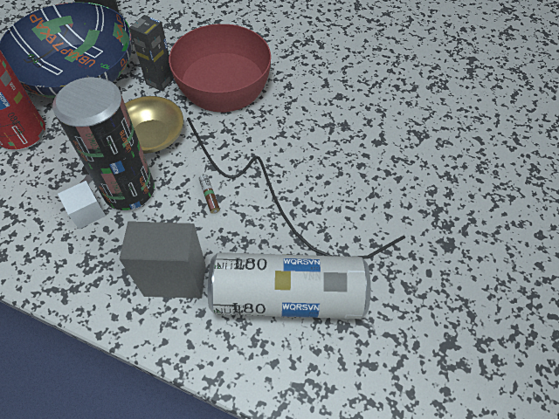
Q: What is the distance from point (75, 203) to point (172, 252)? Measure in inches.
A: 5.7
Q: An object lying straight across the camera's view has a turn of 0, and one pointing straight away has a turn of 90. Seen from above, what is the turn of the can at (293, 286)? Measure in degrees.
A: 1
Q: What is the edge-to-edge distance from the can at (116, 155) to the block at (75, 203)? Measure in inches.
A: 0.2
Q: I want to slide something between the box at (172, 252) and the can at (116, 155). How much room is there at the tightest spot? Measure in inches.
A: 2.5
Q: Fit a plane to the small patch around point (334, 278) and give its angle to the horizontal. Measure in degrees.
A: 8
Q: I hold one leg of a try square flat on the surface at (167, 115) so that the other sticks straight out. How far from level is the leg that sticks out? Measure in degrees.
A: 58
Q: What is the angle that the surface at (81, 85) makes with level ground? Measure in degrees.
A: 0
